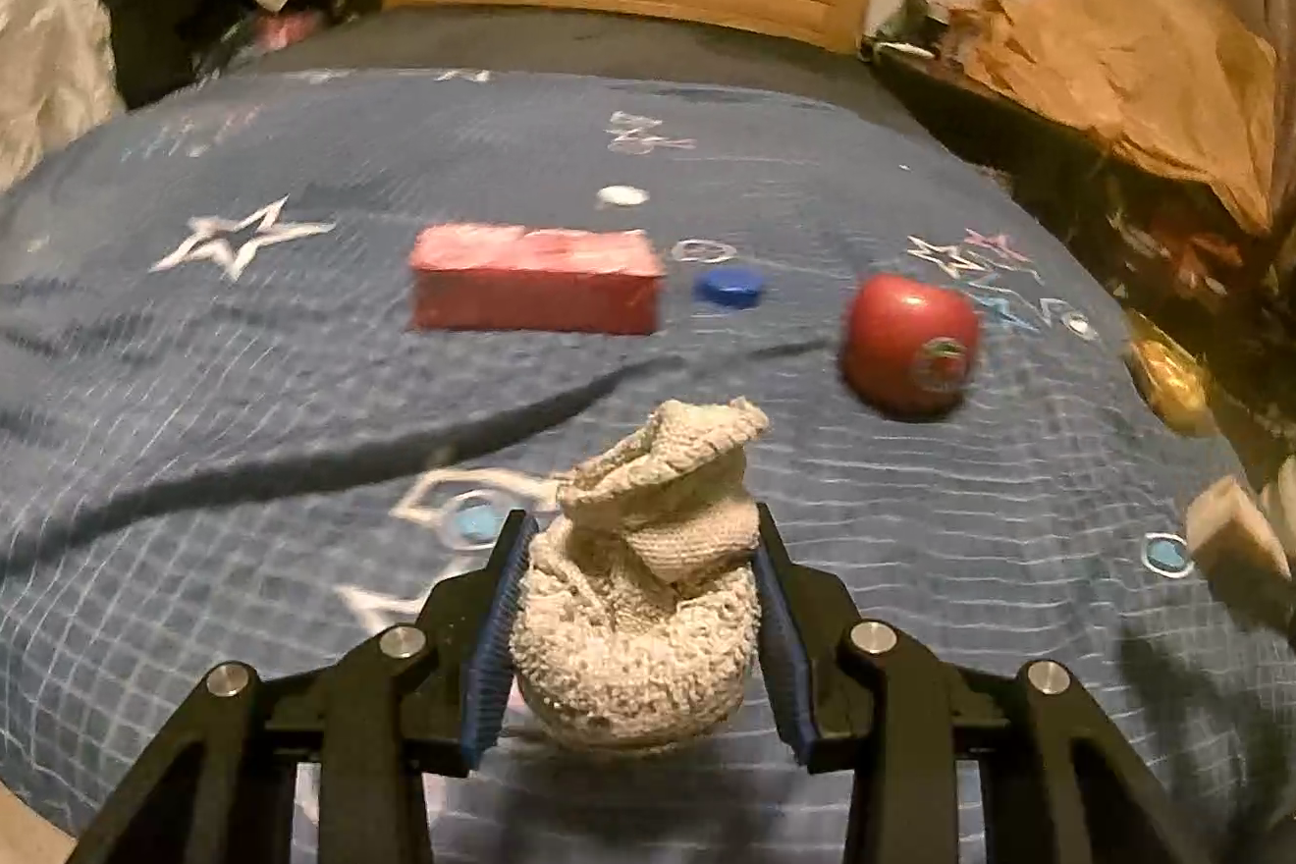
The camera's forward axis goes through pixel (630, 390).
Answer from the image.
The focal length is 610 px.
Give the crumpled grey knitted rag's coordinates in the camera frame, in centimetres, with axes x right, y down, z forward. (0.1, 3.8, 10.3)
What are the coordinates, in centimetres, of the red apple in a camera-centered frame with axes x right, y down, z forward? (13.9, -2.0, 28.8)
